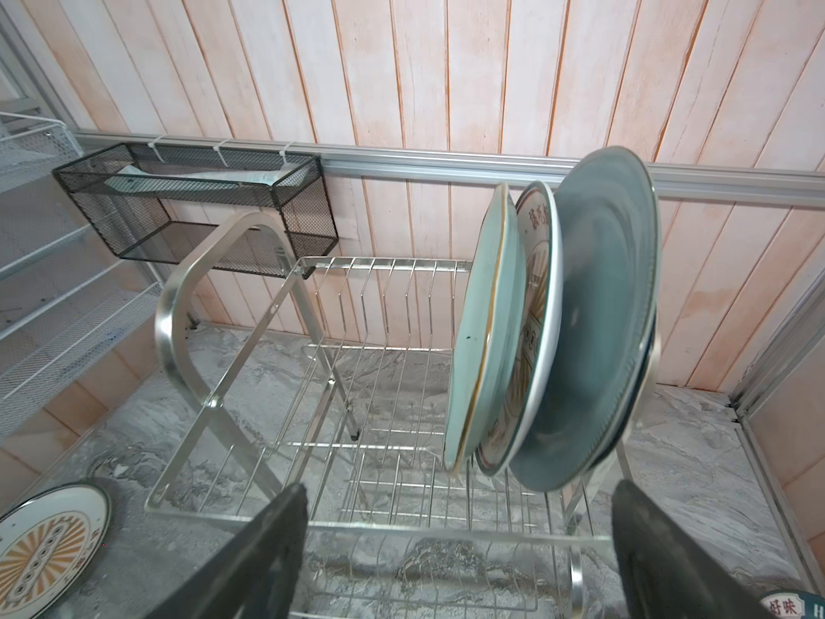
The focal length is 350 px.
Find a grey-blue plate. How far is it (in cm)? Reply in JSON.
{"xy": [604, 196], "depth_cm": 22.5}
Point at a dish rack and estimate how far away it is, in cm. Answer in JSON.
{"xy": [459, 551], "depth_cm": 47.1}
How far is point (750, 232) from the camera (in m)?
0.492
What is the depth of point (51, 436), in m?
0.607
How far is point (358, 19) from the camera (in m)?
0.434
